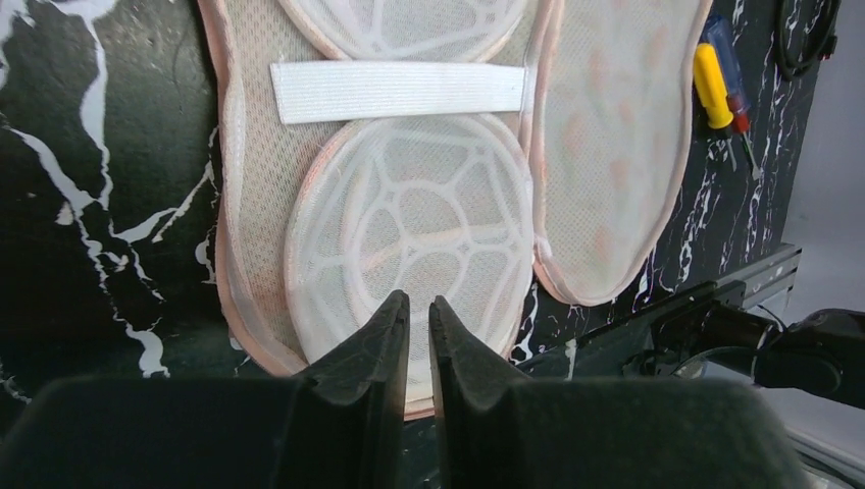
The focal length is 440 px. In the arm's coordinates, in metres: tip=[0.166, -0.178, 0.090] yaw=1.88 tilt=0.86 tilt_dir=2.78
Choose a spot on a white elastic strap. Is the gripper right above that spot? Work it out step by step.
White elastic strap: at (328, 91)
Spot straight below the gripper: (338, 262)
Offset right in the picture ≈ -0.004 m
Offset up in the picture ≈ 0.072 m
Picture right, in the arm's axes = (cos(yaw), sin(yaw)) = (cos(1.88), sin(1.88)) = (-0.304, 0.953)
Picture up, in the arm's axes = (-sin(yaw), cos(yaw)) = (-0.953, -0.304)
Move = offset right × picture right + offset up × picture up = -0.004 × (-0.304, 0.953) + 0.072 × (-0.953, -0.304) = (-0.067, -0.026) m
Target = tip + move = (0.166, -0.178) + (-0.067, -0.026) = (0.099, -0.204) m
Length of the move = √((-0.067)² + (-0.026)²) = 0.072 m
Lined up (within 0.02 m)? 0.072 ≥ 0.02, so no
